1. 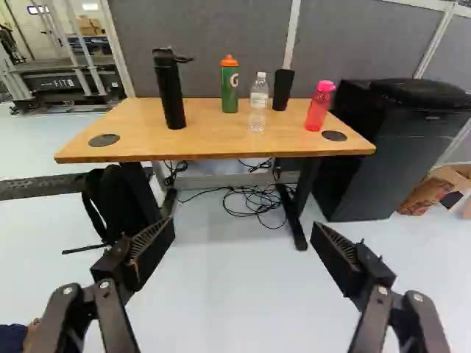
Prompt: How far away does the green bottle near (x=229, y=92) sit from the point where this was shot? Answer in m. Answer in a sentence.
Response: The camera is separated from the green bottle near (x=229, y=92) by 0.783 m.

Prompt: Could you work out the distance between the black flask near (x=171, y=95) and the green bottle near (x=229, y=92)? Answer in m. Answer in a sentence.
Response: The segment joining the black flask near (x=171, y=95) and the green bottle near (x=229, y=92) has a length of 0.279 m.

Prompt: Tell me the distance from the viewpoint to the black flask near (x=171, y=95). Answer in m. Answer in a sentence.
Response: The distance from the camera to the black flask near (x=171, y=95) is 0.607 m.

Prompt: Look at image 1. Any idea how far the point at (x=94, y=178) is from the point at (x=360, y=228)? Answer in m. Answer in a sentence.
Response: The vector from the point at (x=94, y=178) to the point at (x=360, y=228) has a length of 1.645 m.

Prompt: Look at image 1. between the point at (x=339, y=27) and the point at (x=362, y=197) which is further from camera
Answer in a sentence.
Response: Of the point at (x=339, y=27) and the point at (x=362, y=197), the more remote from the camera is the point at (x=362, y=197).

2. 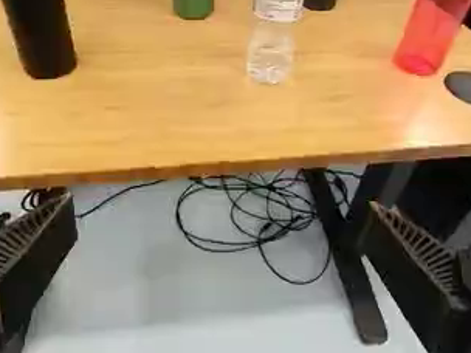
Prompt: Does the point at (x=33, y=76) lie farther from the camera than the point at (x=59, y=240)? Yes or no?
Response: yes

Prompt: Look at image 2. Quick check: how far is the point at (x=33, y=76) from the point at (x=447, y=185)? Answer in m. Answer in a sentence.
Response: The point at (x=33, y=76) and the point at (x=447, y=185) are 1.012 m apart.

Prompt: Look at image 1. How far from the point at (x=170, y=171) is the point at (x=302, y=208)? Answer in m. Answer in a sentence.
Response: A string stretched from the point at (x=302, y=208) to the point at (x=170, y=171) would measure 1.064 m.

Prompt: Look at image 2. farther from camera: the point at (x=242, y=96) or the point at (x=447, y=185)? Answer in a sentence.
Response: Comparing the point at (x=447, y=185) and the point at (x=242, y=96), the more distant object is the point at (x=447, y=185).

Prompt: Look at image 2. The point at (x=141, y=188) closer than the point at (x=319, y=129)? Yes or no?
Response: no

